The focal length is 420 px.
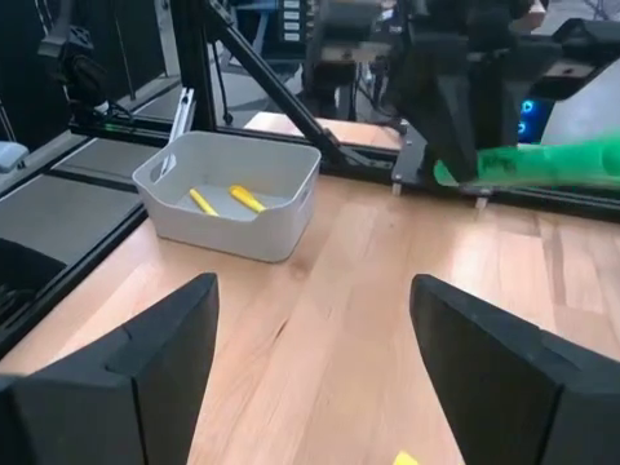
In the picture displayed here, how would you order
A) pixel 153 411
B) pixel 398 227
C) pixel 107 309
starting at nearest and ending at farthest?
pixel 153 411 → pixel 107 309 → pixel 398 227

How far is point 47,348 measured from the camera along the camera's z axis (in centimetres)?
38.3

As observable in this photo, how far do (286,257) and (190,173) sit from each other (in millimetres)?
212

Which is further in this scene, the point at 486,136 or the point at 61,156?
the point at 61,156

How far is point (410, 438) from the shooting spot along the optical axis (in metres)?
0.330

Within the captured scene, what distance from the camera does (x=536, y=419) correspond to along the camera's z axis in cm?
6.6

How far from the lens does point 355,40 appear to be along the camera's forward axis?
0.243 m

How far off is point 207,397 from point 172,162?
34.2cm

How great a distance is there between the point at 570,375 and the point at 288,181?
1.764ft

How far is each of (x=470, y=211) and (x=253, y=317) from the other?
34.3 cm

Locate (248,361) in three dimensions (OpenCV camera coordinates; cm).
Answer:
(-5.8, 11.9, 38.8)

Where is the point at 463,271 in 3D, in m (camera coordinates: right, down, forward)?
(0.173, 0.045, 0.497)

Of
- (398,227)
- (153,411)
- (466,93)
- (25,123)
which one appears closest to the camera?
(153,411)

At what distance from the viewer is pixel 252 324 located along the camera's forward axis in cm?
42.4

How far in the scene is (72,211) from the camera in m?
2.070

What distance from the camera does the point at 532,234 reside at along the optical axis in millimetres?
555

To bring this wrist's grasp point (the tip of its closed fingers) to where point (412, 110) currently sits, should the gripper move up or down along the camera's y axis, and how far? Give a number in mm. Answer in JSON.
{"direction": "up", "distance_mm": 93}

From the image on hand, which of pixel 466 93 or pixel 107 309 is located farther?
pixel 107 309

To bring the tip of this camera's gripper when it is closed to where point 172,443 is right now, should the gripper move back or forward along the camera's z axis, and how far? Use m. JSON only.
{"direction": "back", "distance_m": 0.033}

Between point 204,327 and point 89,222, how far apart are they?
217.2cm

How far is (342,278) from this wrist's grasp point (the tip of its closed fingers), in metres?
0.378

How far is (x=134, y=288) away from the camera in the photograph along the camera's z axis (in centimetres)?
45.8

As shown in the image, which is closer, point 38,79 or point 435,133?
point 435,133

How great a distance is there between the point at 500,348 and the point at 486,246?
0.499m

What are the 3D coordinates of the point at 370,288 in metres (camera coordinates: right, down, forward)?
(0.065, 0.062, 0.472)

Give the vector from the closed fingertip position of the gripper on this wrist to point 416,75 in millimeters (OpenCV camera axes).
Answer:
(61, -108, 138)

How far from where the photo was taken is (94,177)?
2.354 metres
